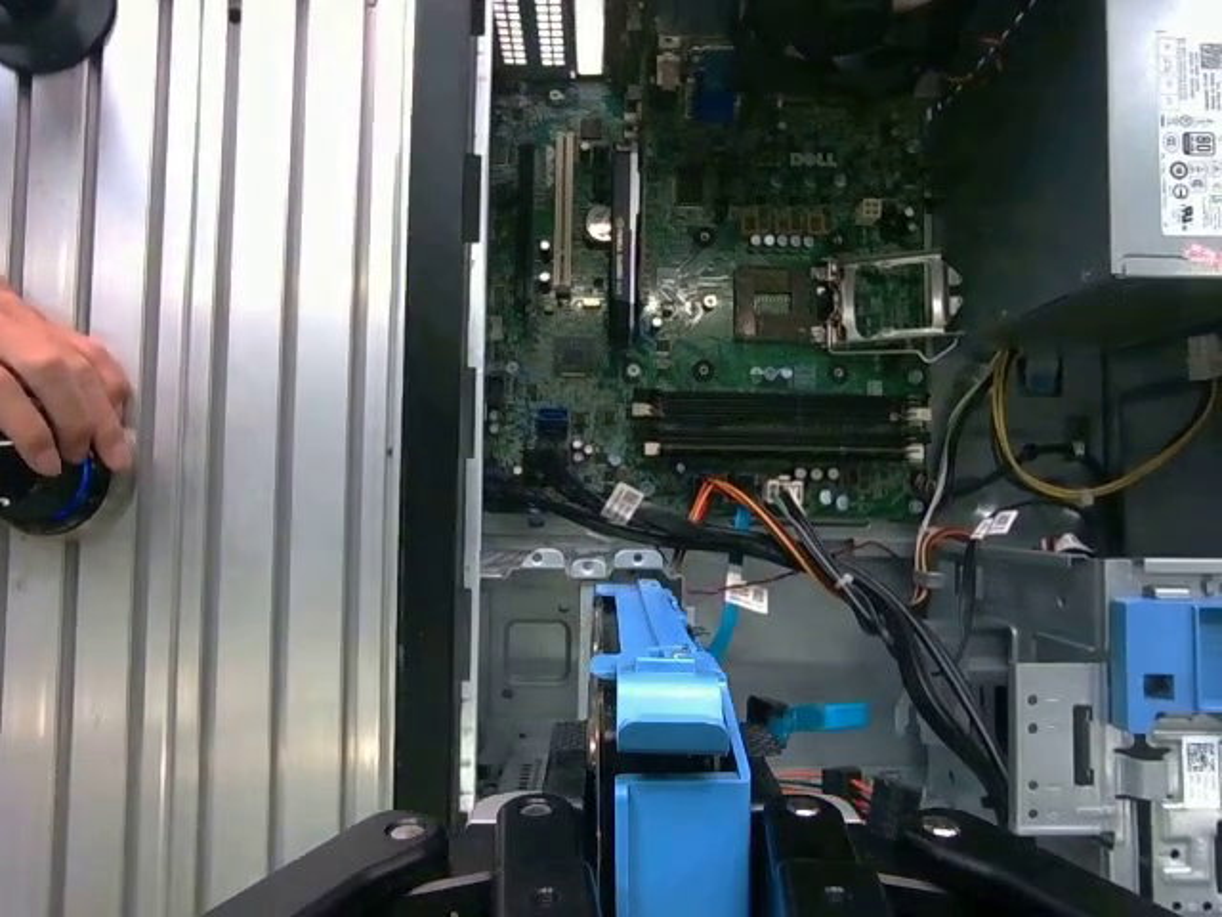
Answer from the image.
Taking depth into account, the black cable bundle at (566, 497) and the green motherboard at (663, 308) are 13 centimeters apart.
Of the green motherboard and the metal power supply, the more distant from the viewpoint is the green motherboard.
